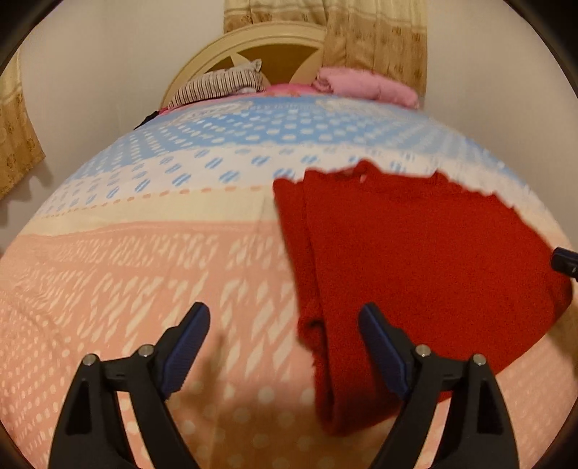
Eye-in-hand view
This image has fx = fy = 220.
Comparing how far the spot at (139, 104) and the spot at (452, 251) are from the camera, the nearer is the spot at (452, 251).
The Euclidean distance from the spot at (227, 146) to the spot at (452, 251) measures 0.38 metres.
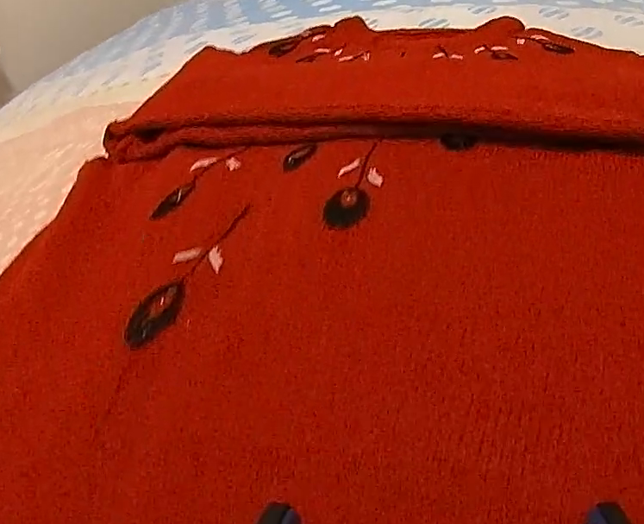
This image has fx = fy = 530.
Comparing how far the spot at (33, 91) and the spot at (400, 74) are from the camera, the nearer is the spot at (400, 74).
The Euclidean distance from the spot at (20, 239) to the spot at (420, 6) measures 0.47 metres.
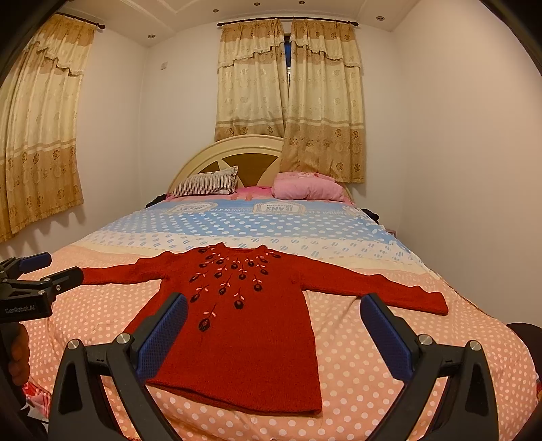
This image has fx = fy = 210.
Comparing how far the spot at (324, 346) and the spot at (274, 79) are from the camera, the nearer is the spot at (324, 346).
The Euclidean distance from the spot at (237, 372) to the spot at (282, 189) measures 1.38 metres.
